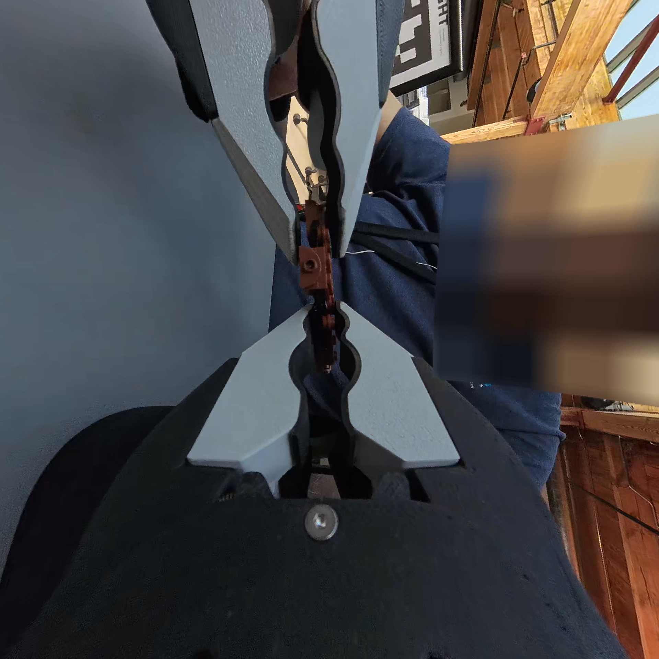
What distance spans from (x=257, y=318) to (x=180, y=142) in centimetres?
16.5

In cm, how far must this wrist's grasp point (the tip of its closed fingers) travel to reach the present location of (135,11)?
23.1

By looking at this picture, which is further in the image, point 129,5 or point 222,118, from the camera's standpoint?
point 129,5

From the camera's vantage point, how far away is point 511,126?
14.602 ft

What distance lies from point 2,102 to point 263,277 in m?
0.216

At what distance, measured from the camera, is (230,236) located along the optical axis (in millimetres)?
265

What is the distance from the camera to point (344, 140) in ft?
0.382

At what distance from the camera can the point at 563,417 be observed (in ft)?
13.124

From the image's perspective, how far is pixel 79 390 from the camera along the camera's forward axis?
14.1cm

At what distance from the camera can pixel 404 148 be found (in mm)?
380

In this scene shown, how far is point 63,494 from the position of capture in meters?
0.121

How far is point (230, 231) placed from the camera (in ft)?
0.871

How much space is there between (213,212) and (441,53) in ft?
2.768

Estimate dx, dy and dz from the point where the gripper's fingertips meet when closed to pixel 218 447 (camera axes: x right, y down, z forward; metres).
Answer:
(-0.026, 0.043, -0.085)

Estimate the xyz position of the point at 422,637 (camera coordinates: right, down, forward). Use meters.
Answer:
(0.013, 0.043, 0.038)

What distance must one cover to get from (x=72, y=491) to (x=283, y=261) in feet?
0.950

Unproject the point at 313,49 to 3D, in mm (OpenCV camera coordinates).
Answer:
(-6, -107, 105)

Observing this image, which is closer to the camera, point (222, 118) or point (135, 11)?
point (222, 118)

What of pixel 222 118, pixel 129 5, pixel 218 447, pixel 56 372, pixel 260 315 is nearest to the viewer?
pixel 218 447

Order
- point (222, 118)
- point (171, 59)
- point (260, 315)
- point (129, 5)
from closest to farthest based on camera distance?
1. point (222, 118)
2. point (129, 5)
3. point (171, 59)
4. point (260, 315)

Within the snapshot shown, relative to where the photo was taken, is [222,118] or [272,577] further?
[222,118]

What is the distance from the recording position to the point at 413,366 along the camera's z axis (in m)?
0.091

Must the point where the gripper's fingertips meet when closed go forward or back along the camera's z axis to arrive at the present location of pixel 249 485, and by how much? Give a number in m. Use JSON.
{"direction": "back", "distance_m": 0.094}

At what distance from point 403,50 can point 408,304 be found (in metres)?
0.799

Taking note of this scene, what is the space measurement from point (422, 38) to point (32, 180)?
952mm

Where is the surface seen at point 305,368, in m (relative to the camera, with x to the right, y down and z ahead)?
(-0.009, 0.015, 0.107)

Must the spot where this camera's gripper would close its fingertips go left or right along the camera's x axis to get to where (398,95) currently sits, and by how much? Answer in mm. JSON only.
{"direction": "right", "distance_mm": 190}
